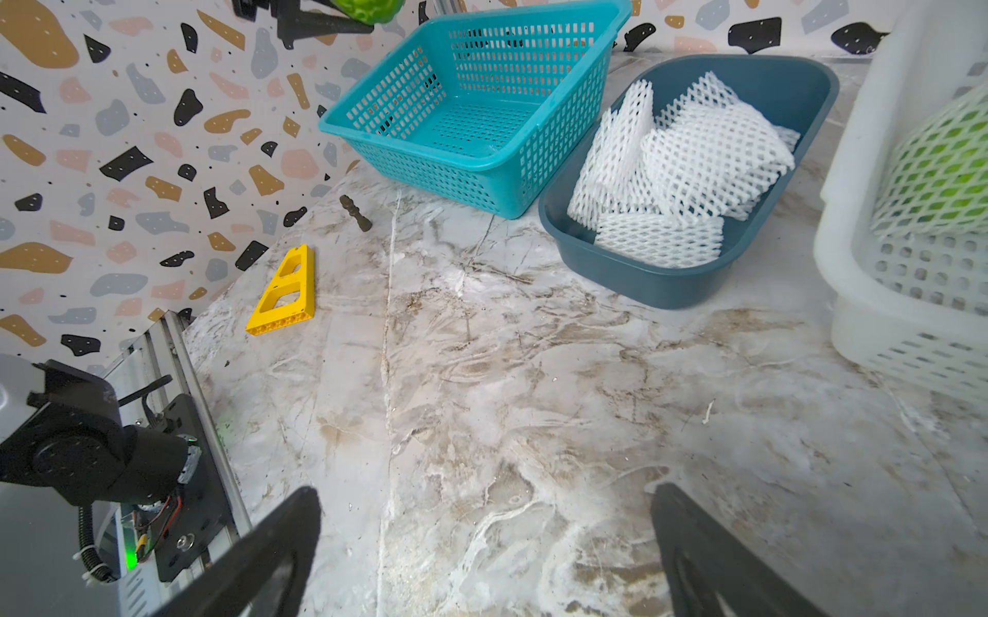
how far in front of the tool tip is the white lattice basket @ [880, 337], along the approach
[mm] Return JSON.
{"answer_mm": 100}
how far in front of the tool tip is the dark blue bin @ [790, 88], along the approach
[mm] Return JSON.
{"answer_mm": 291}
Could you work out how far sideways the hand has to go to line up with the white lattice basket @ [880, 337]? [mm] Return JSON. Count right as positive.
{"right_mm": 212}
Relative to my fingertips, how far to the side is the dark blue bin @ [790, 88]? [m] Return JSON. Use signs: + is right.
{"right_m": 0.264}
